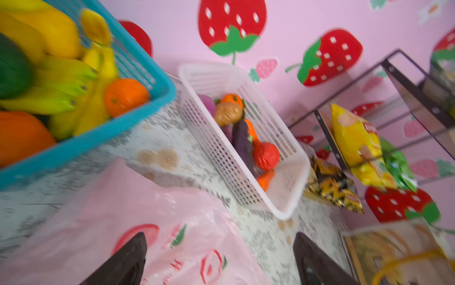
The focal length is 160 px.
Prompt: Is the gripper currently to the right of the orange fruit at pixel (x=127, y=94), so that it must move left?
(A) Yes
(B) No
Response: A

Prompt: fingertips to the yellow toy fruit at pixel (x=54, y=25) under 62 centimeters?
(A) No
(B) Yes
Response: B

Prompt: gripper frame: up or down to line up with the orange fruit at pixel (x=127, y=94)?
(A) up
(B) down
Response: A

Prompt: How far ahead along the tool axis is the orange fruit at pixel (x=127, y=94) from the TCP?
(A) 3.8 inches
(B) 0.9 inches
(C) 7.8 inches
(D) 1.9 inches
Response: C

